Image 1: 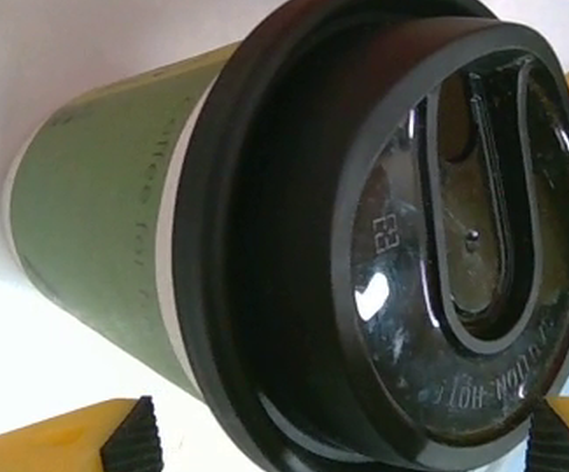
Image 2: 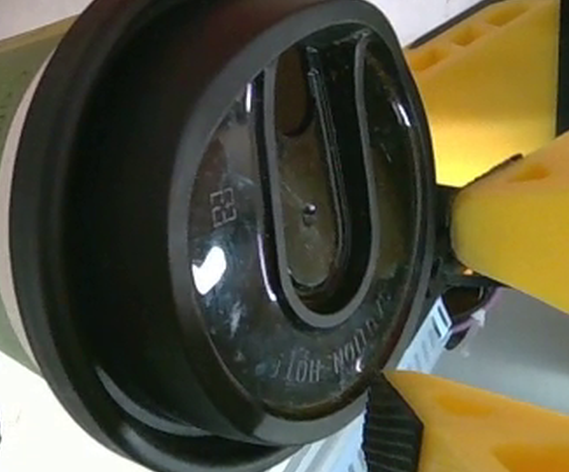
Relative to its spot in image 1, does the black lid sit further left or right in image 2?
left
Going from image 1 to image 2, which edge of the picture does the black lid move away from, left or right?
right
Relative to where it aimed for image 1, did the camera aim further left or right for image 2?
right
